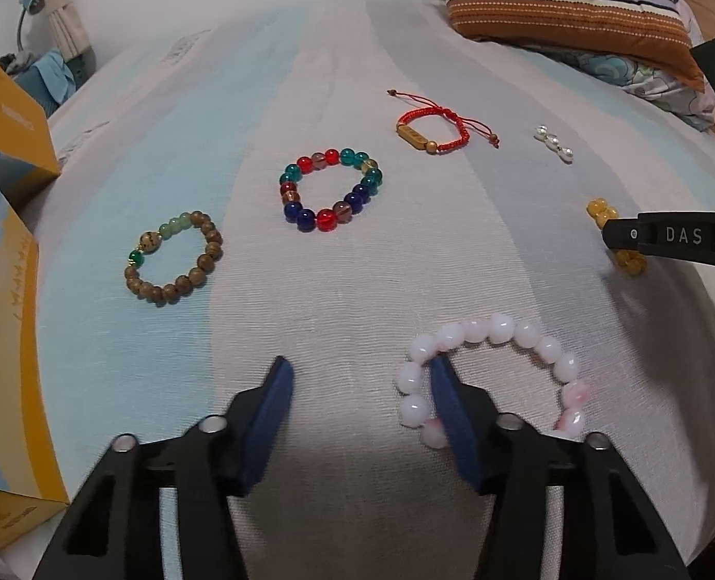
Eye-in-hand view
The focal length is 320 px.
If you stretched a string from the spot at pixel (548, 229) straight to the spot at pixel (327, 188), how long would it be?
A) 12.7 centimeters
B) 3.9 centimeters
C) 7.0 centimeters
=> A
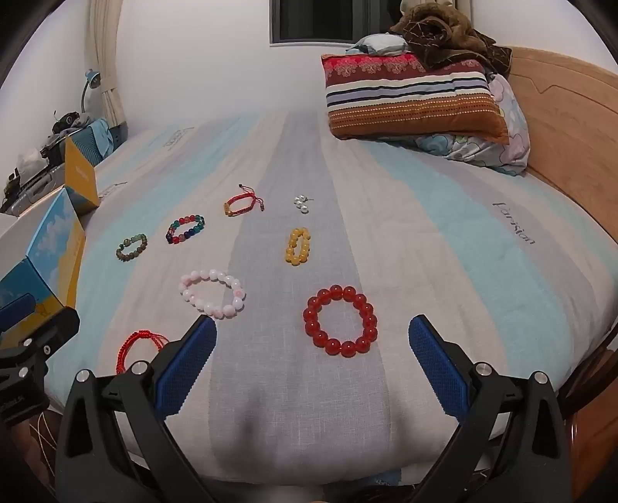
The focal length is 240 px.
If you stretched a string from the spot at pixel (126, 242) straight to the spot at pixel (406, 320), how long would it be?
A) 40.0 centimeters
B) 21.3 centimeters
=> A
